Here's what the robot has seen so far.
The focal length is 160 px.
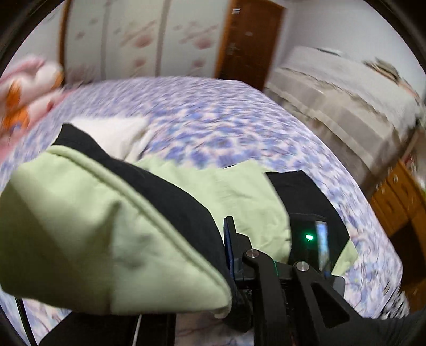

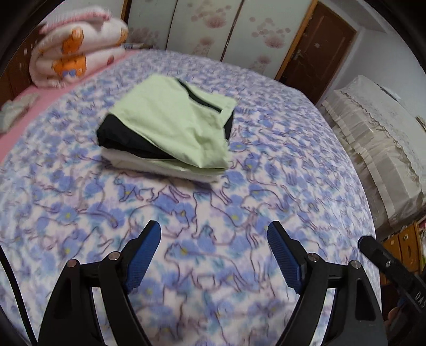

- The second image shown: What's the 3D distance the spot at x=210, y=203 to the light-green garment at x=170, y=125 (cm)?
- approx. 17.7 cm
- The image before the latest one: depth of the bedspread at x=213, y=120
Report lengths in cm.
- approx. 54.7 cm
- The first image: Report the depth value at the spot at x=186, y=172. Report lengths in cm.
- approx. 31.6 cm
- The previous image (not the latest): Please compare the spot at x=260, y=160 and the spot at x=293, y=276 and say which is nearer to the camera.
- the spot at x=293, y=276
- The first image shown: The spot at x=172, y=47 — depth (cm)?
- approx. 137.7 cm
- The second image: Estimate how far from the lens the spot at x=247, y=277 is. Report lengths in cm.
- approx. 25.8 cm
